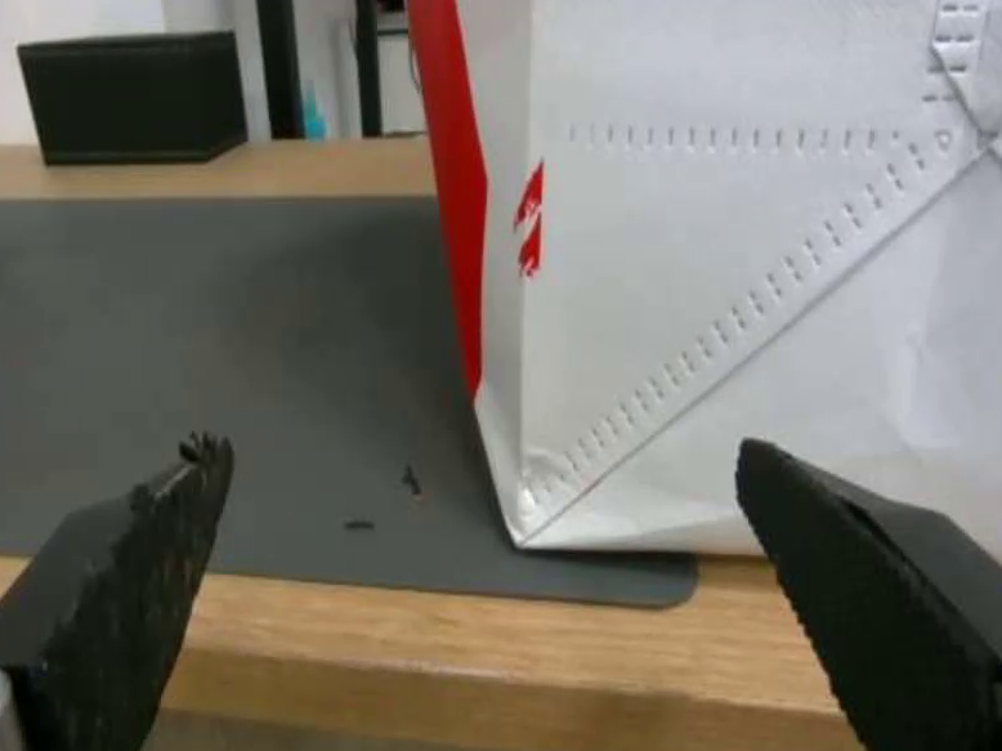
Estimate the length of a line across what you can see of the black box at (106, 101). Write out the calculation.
Actual span ≈ 22.8 cm
Opposite edges: (31, 105), (241, 94)
Span in the image = √((241 - 31)² + (105 - 94)²) = 210 px
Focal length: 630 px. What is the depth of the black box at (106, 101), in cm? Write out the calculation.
Distance = focal length × actual span / span in the image = 630 × 22.8 / 210 = 68.4 cm
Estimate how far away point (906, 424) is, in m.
0.179
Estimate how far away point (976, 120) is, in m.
0.150
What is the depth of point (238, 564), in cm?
21.8
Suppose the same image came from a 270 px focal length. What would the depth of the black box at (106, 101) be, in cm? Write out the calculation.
Distance = focal length × actual span / span in the image = 270 × 22.8 / 210 = 29.3 cm
